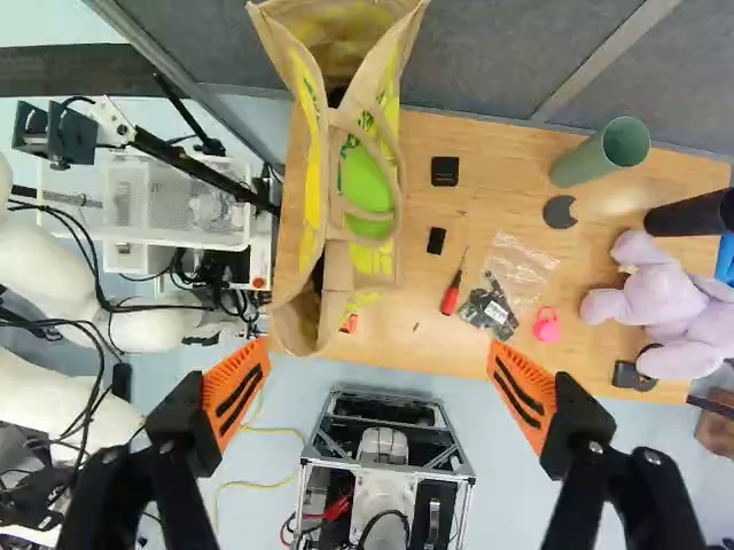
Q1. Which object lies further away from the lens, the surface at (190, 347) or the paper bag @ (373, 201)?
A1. surface at (190, 347)

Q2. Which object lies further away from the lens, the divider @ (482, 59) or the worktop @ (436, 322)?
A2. worktop

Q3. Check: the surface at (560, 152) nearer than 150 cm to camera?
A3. Yes.

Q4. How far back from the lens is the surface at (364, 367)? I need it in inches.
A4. 53.0

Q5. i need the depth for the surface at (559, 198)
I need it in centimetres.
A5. 61.1

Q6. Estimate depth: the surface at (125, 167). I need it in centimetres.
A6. 73.5

